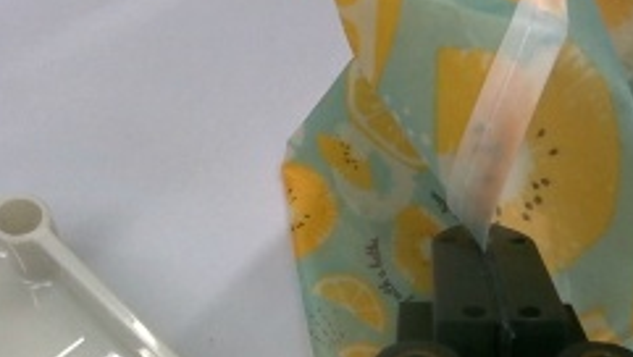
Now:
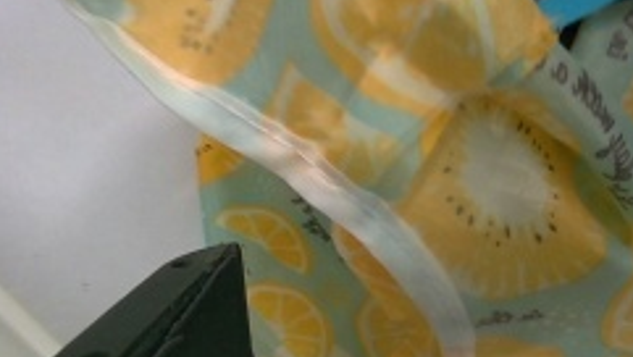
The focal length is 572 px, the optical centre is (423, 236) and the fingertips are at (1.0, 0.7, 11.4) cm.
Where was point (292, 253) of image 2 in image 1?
[372, 313]
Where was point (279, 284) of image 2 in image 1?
[366, 341]
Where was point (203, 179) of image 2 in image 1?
[299, 255]
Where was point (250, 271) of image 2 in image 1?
[343, 334]
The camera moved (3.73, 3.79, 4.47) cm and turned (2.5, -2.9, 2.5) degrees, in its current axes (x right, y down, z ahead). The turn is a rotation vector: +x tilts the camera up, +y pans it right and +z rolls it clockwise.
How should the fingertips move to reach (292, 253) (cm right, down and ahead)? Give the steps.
In image 1: (372, 313)
Lens distortion: small
Corrected for the turn = (372, 313) rotated by (-2.5, 2.9, -2.5) degrees = (405, 340)
Shift in x = 405 - 292 = 113 px
Pixels from centre = 405 - 423 = -18 px
Depth = (focal length * move right - pixels from centre * move ahead) / shift = (572 * 3.73 - (-18) * 4.47) / 113 = (2133.56 - (-80.46)) / 113 = 2214.02 / 113 = 19.6 cm
Right of the camera = (x - centre x) * depth / focal length = (292 - 423) * 19.6 / 572 = -4.5 cm
Down from the camera = (y - centre y) * depth / focal length = (253 - 236) * 19.6 / 572 = 0.6 cm
Offset = (right, down, depth) - fingertips = (-4.5, 0.6, 19.6) - (1.0, 0.7, 11.4) = (-5.5, -0.1, 8.2) cm
Between the fingers? no
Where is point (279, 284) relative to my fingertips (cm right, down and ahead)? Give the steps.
In image 1: (366, 341)
Lens distortion: small
Corrected for the turn = (366, 341) rotated by (-2.5, 2.9, -2.5) degrees = (400, 368)
Shift in x = 400 - 279 = 121 px
Pixels from centre = 400 - 423 = -23 px
Depth = (focal length * move right - pixels from centre * move ahead) / shift = (572 * 3.73 - (-23) * 4.47) / 121 = (2133.56 - (-102.81)) / 121 = 2236.37 / 121 = 18.5 cm
Right of the camera = (x - centre x) * depth / focal length = (279 - 423) * 18.5 / 572 = -4.7 cm
Down from the camera = (y - centre y) * depth / focal length = (284 - 236) * 18.5 / 572 = 1.6 cm
Offset = (right, down, depth) - fingertips = (-4.7, 1.6, 18.5) - (1.0, 0.7, 11.4) = (-5.7, 0.9, 7.1) cm
Between the fingers? no
